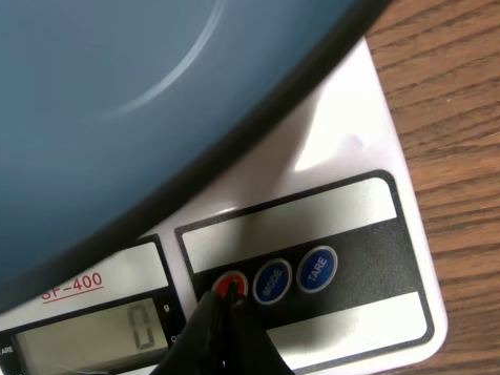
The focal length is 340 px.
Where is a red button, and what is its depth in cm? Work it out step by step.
Position in the image: (231, 276)
Edge pixels: (214, 284), (247, 282)
Apparent size = sqrt((247 - 214)^2 + (284 - 282)^2) = 33 px
Physical size ≈ 1.0 cm
Depth = focal length * physical size / apparent size = 340 * 1.0 / 33 = 10.3 cm
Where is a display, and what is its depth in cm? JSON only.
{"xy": [112, 338], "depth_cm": 11.2}
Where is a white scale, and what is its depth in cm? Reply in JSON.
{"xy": [301, 226], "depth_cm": 10.4}
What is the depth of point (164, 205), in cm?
10.6
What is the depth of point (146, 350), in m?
0.111
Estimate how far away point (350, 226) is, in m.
0.102
